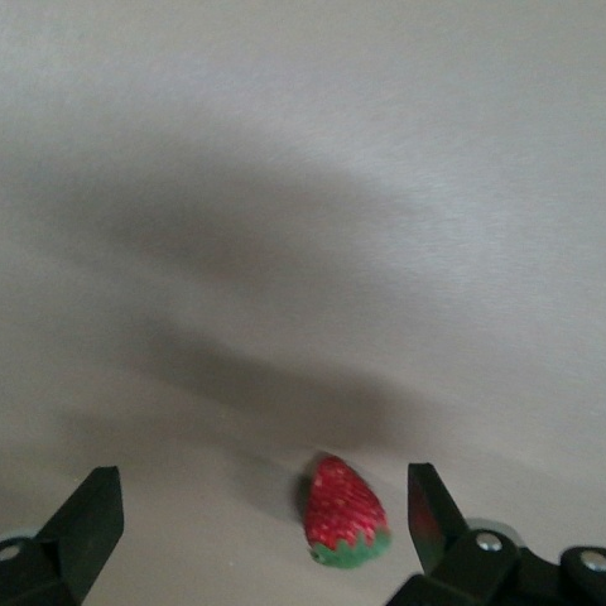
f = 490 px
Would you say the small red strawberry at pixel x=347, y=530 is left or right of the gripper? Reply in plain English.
To reach the small red strawberry at pixel x=347, y=530, the hand has to go right.
